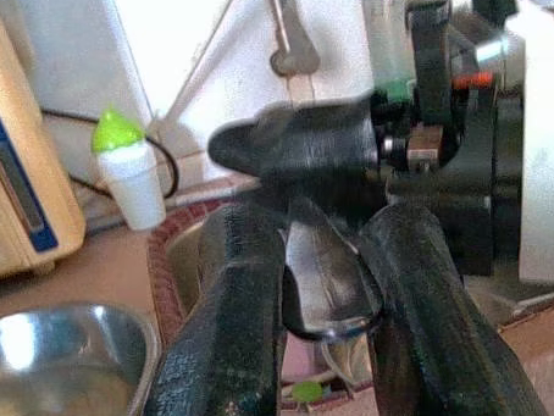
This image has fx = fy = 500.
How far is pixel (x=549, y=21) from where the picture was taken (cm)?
15.1

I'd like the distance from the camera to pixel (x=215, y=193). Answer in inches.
20.5

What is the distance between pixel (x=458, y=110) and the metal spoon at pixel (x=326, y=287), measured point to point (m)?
0.079

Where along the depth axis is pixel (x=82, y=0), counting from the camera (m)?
0.508

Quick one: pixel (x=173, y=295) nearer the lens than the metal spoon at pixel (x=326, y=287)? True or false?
False

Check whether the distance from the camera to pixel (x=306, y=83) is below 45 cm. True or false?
False

